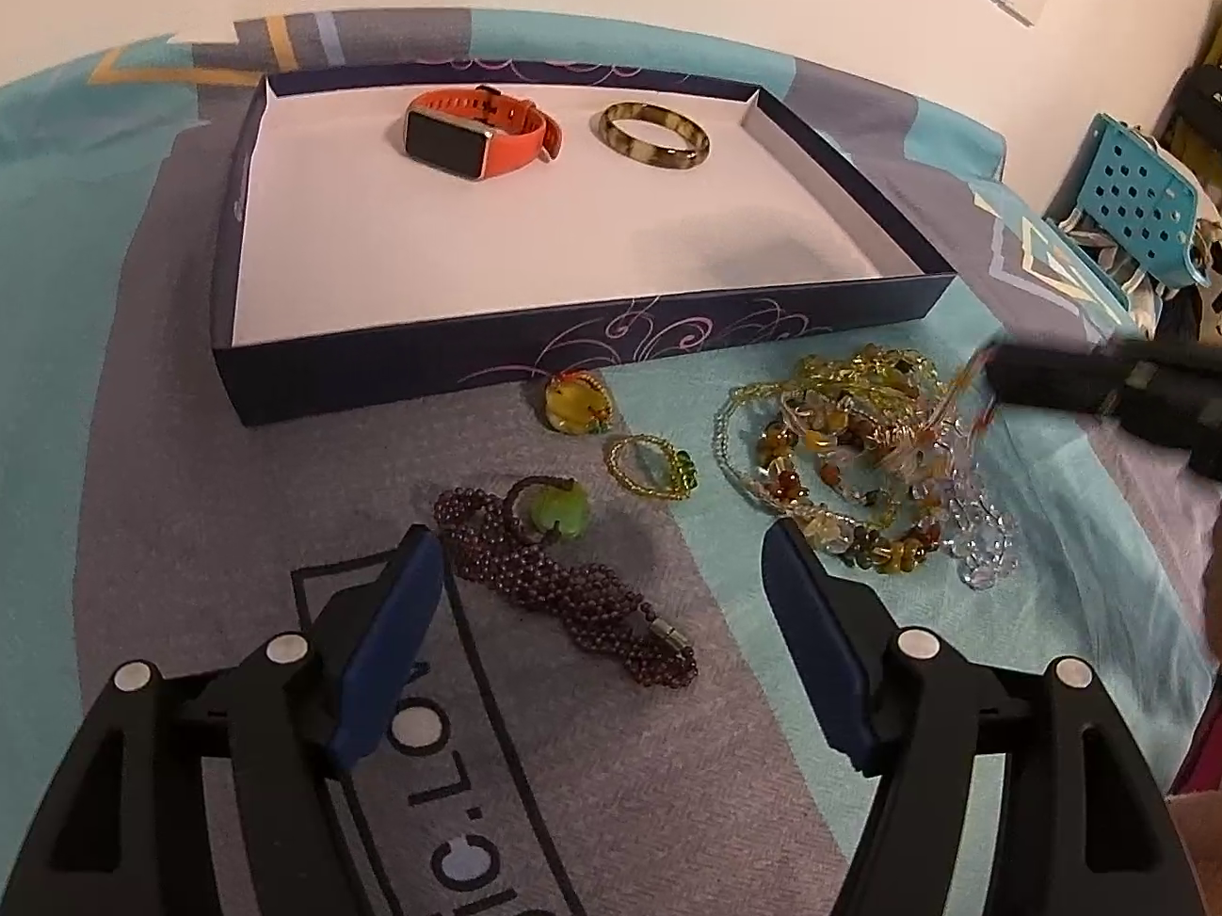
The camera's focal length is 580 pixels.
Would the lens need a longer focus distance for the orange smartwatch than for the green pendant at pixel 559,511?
yes
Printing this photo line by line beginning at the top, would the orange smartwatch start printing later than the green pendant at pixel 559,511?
no
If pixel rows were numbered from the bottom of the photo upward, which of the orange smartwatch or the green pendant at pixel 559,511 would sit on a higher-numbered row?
the orange smartwatch
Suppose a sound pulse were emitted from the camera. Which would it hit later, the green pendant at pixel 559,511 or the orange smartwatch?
the orange smartwatch
